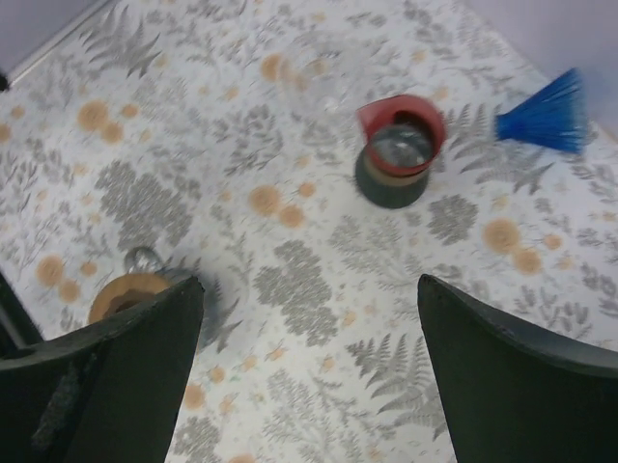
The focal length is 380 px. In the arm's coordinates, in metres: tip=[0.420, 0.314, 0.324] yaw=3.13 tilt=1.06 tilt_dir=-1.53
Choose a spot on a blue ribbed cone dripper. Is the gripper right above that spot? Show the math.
Blue ribbed cone dripper: at (550, 120)
Where the gripper would land: (337, 299)
Error right in the image: about 0.247 m
Error up in the image: about 0.194 m
Image right, in the arm's axes = (cos(yaw), sin(yaw)) = (cos(3.13), sin(3.13)) = (-1.000, 0.012)
Image up, in the arm's axes = (-sin(yaw), cos(yaw)) = (-0.012, -1.000)
Move = error right * image right + error up * image up = 0.247 * (-1.000, 0.012) + 0.194 * (-0.012, -1.000) = (-0.249, -0.191) m
New position = tip + move = (0.420, 0.314) + (-0.249, -0.191) = (0.171, 0.123) m
Distance to move = sqrt((-0.249)^2 + (-0.191)^2) = 0.314 m
Lined up (within 0.02 m)? 0.314 >= 0.02, so no
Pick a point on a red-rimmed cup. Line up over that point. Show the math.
Red-rimmed cup: at (408, 110)
Where the gripper would land: (337, 299)
Error right in the image: about 0.076 m
Error up in the image: about 0.170 m
Image right, in the arm's axes = (cos(yaw), sin(yaw)) = (cos(3.13), sin(3.13)) = (-1.000, 0.012)
Image up, in the arm's axes = (-sin(yaw), cos(yaw)) = (-0.012, -1.000)
Move = error right * image right + error up * image up = 0.076 * (-1.000, 0.012) + 0.170 * (-0.012, -1.000) = (-0.078, -0.169) m
New position = tip + move = (0.420, 0.314) + (-0.078, -0.169) = (0.342, 0.145) m
Distance to move = sqrt((-0.078)^2 + (-0.169)^2) = 0.186 m
Lined up to begin with (within 0.02 m)? 0.186 >= 0.02, so no
